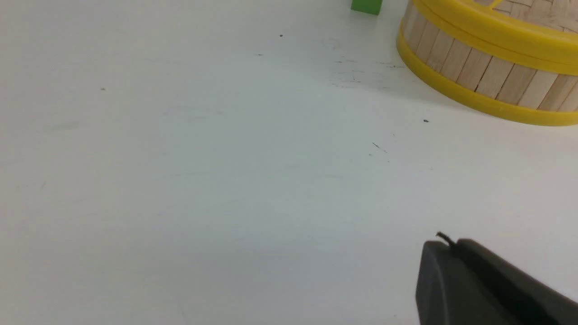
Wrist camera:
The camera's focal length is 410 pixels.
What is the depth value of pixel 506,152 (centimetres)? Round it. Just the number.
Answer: 36
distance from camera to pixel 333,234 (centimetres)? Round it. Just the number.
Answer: 27
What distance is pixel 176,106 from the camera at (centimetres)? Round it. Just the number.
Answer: 35
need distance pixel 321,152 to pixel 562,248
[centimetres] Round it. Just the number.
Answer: 18
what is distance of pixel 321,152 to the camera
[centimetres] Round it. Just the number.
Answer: 33
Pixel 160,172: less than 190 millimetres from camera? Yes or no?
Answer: No
